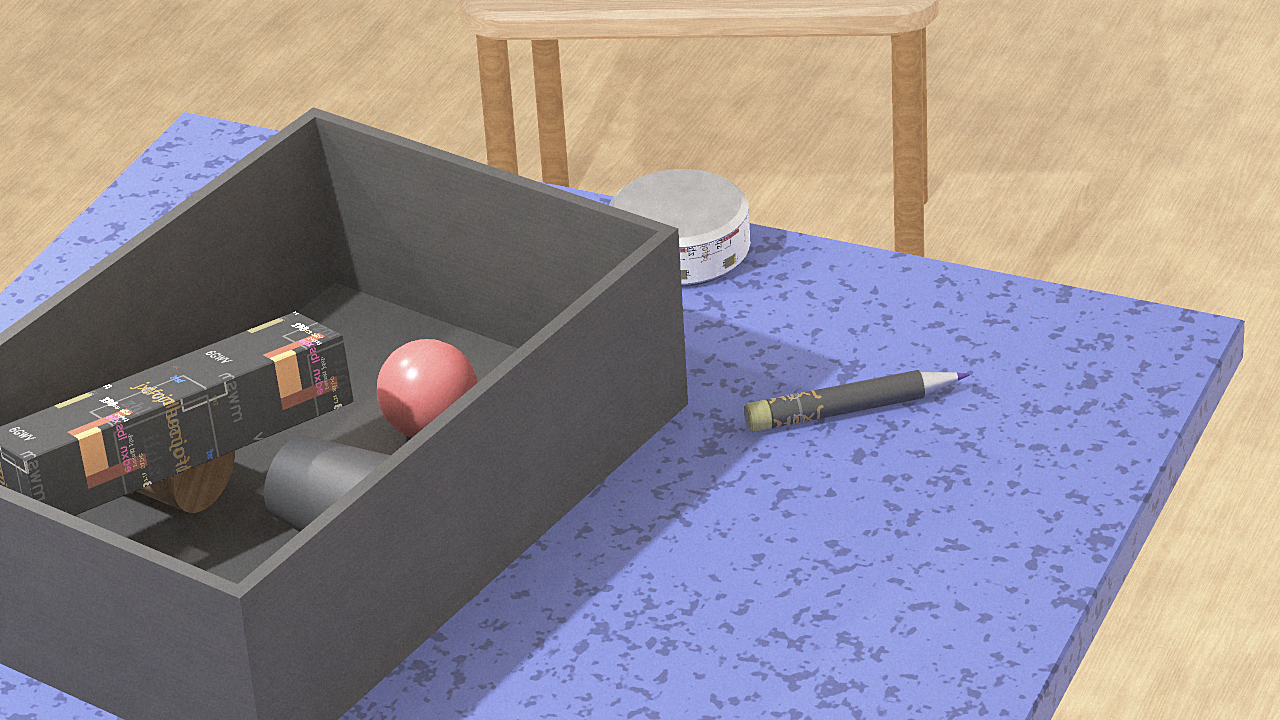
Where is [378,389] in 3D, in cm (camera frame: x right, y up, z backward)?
(-14.7, -1.7, -208.9)

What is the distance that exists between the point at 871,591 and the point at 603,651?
148 millimetres

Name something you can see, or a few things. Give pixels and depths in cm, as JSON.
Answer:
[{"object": "ball", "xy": [422, 383], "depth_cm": 207.0}, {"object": "box", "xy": [176, 415], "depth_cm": 197.8}]

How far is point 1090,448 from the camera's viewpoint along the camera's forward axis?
207.3 centimetres

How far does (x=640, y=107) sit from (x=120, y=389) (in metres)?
2.16

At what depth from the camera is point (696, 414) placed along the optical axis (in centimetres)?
211.9

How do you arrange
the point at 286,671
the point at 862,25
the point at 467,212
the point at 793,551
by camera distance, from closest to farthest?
the point at 286,671 < the point at 793,551 < the point at 467,212 < the point at 862,25

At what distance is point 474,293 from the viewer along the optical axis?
2.17m

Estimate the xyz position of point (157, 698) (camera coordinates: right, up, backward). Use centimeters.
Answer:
(-24.6, -17.3, -189.7)

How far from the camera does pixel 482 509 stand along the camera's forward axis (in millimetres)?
1974

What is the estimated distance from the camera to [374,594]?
1910 mm

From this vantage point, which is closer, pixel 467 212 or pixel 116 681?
pixel 116 681

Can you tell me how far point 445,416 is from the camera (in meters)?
1.93

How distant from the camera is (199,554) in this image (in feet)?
6.67

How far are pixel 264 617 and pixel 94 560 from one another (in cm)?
9.9

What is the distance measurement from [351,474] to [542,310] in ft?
0.70

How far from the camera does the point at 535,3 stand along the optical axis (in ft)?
11.12

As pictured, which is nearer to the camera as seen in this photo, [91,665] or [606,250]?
[91,665]
